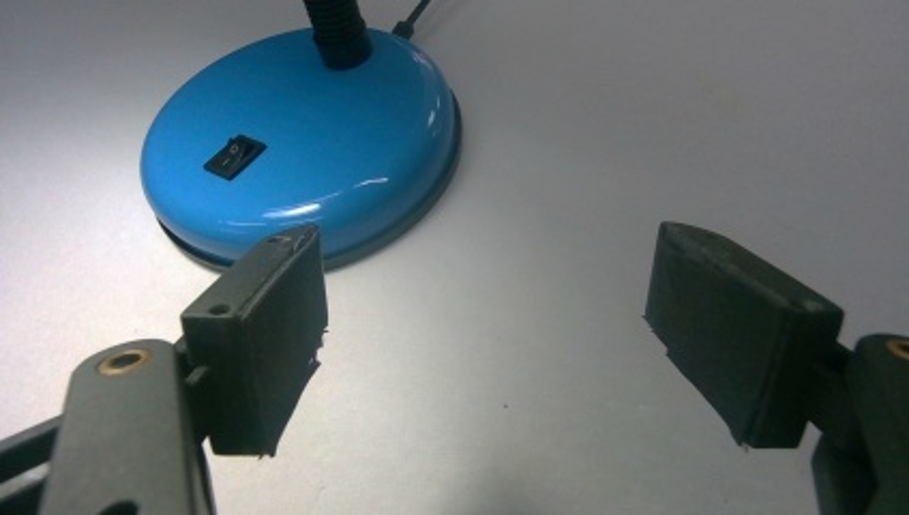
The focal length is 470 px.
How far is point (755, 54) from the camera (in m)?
0.23
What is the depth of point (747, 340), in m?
0.07
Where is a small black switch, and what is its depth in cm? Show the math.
Position in the image: (241, 151)
Endpoints: (217, 175), (252, 140)
Span in pixels = √((252 − 217)² + (175 − 140)²) = 49 px
Real span ≈ 2.0 cm
Distance from the camera = focal length × real span / span in pixels = 470 × 2.0 / 49 = 19.2 cm
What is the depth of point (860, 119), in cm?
19.7
